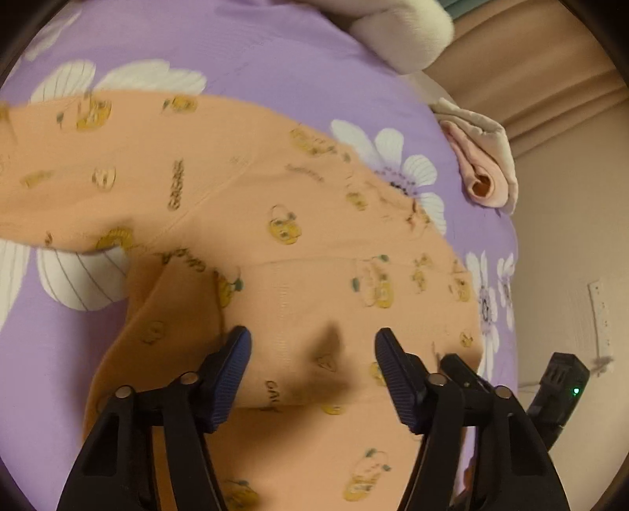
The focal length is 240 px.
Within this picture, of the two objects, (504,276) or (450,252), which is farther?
(504,276)

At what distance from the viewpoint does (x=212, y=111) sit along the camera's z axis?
0.137 meters

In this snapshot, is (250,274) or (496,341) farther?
(496,341)

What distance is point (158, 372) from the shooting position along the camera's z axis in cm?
8.8

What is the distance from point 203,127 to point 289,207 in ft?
0.276

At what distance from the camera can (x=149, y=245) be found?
98 mm

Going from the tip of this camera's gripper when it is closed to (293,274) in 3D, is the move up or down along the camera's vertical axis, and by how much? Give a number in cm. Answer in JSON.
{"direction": "up", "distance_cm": 3.2}

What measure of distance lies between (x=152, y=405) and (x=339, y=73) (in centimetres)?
36.8

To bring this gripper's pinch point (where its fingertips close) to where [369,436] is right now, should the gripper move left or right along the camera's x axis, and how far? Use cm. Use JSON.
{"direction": "right", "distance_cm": 3.8}

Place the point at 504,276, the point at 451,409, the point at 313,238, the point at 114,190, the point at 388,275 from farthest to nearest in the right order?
the point at 504,276 > the point at 388,275 > the point at 313,238 > the point at 114,190 > the point at 451,409

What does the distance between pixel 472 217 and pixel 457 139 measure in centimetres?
16.1

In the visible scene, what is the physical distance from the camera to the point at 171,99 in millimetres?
118

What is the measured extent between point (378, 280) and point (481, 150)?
40.9 centimetres

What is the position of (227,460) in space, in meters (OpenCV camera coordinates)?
(-0.042, 0.093, 0.085)

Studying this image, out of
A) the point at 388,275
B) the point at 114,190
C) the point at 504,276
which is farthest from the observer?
the point at 504,276

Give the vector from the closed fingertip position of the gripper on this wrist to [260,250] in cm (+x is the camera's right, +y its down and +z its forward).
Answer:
(-3.0, -4.6, 0.3)

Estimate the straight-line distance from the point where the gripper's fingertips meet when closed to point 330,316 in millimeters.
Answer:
20

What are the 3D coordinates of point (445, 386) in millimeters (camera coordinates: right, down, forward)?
(46, 41, 68)

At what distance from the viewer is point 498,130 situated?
0.296 meters

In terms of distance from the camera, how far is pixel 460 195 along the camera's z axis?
36.9cm

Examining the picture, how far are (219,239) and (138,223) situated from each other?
0.145 feet

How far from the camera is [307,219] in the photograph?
6.37 inches

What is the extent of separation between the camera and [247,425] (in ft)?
0.319

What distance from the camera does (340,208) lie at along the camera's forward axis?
187 millimetres

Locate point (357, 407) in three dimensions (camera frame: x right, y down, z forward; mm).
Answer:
(28, 89, 137)

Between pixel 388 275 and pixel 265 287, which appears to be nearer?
pixel 265 287

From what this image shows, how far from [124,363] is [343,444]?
13.2 centimetres
